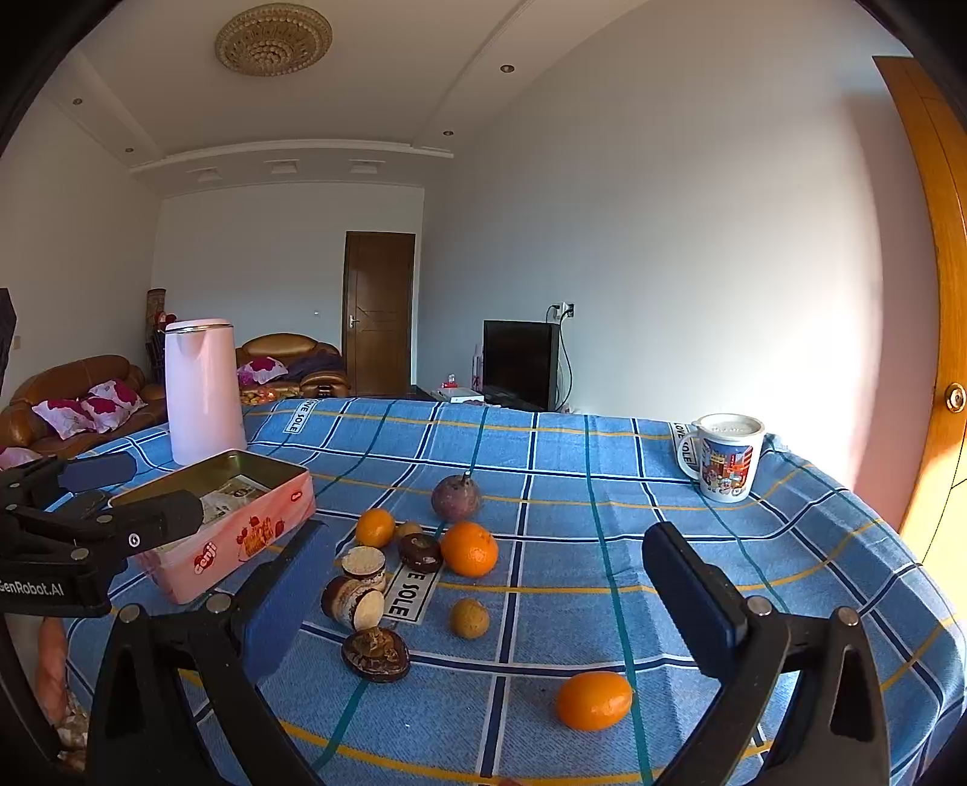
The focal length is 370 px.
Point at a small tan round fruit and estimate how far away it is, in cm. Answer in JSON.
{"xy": [468, 618], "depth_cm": 21.0}
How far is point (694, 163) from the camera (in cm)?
100.3
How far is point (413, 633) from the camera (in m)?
0.21
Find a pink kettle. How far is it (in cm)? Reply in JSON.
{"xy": [206, 427], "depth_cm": 43.5}
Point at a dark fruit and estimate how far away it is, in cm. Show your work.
Location: (454, 500)
Edges: (432, 504), (479, 492)
Size in the image = √((479 − 432)² + (504 − 492)²) = 49 px
Physical size ≈ 4.8 cm
Distance = focal length × physical size / size in the image = 370 × 4.8 / 49 = 36.2 cm
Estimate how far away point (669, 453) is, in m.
0.50
